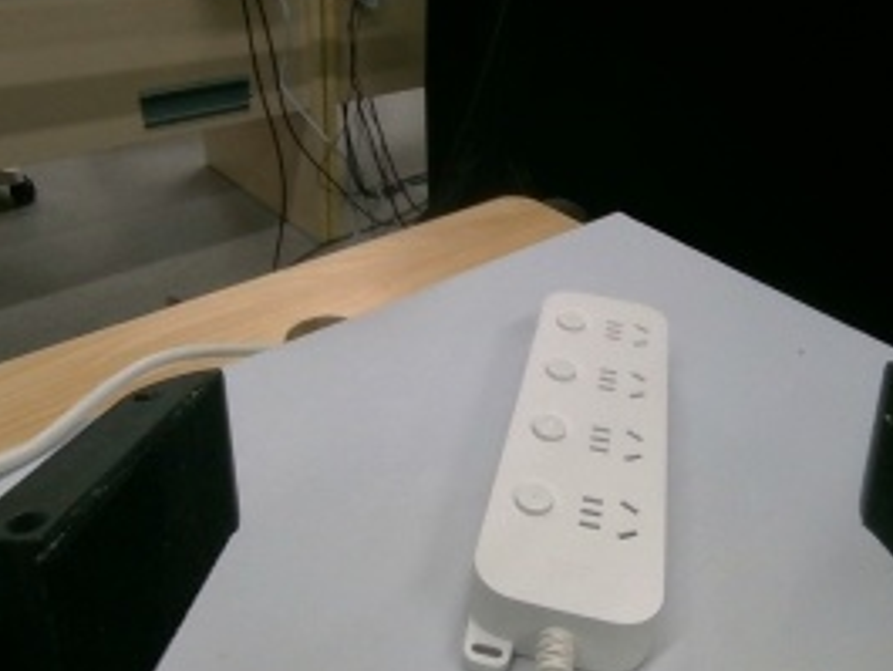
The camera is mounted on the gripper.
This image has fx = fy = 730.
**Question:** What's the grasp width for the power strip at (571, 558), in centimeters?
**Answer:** Somewhere near 6.7 centimeters.

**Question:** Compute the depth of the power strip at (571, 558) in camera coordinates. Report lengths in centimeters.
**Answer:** 25.9 centimeters from the camera.

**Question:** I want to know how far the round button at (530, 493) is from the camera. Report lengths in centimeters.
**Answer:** It's roughly 27.9 centimeters from the lens.

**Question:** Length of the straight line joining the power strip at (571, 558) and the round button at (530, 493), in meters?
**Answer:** roughly 0.031 meters

